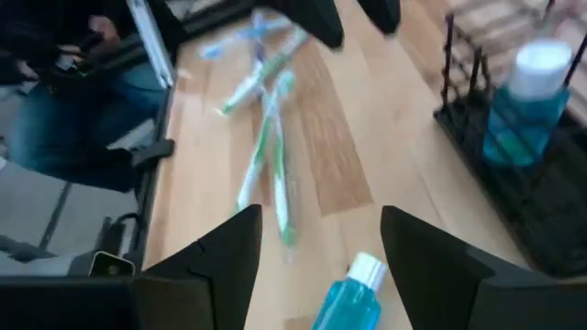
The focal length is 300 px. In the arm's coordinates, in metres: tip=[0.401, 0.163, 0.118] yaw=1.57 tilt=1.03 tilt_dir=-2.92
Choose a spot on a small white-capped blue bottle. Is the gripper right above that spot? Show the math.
Small white-capped blue bottle: at (531, 101)
Spot straight below the gripper: (369, 289)
Gap right in the picture ≈ 0.112 m
Gap up in the picture ≈ 0.080 m
Picture right, in the arm's axes = (cos(yaw), sin(yaw)) = (cos(1.57), sin(1.57)) = (0.001, 1.000)
Picture up, in the arm's axes = (-sin(yaw), cos(yaw)) = (-1.000, 0.001)
Move = gap right * picture right + gap up * picture up = 0.112 * (0.001, 1.000) + 0.080 * (-1.000, 0.001) = (-0.080, 0.112) m
Goal = tip + move = (0.401, 0.163) + (-0.080, 0.112) = (0.321, 0.275) m
Distance to move = sqrt((-0.080)^2 + 0.112^2) = 0.138 m
Lined up (within 0.02 m)? 0.138 >= 0.02, so no
